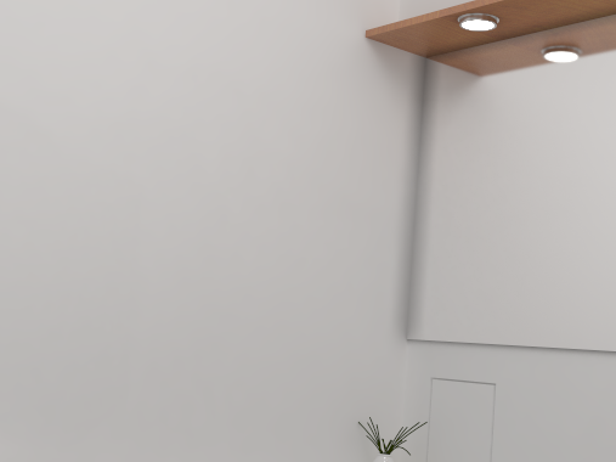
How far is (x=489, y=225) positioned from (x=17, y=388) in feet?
4.64

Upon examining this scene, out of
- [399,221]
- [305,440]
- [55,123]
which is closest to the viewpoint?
[55,123]

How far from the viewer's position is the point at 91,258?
2633mm

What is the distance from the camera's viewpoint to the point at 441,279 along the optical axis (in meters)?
3.25

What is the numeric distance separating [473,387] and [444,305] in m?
0.26

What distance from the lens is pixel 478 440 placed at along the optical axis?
3077mm

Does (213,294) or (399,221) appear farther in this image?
(399,221)

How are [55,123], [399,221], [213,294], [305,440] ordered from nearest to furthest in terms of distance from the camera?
[55,123]
[213,294]
[305,440]
[399,221]

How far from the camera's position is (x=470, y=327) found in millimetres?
3143

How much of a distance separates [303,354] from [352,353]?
0.62 ft

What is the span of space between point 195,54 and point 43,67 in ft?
1.50

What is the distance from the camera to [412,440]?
326cm

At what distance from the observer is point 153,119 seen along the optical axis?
2.77 metres

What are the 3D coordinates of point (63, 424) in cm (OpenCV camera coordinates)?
(-59, 47, 257)

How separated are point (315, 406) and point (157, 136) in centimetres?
90

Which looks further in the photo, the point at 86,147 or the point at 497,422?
the point at 497,422

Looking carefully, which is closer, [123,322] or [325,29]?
[123,322]

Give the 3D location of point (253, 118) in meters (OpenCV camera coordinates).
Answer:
(-0.15, -0.31, 2.98)

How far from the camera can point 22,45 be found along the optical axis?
8.30 feet

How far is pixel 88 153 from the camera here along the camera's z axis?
2.64 meters

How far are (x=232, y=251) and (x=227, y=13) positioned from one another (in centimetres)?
65

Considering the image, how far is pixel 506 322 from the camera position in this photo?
120 inches

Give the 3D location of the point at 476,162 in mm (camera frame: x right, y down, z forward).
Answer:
(492, -202, 3214)
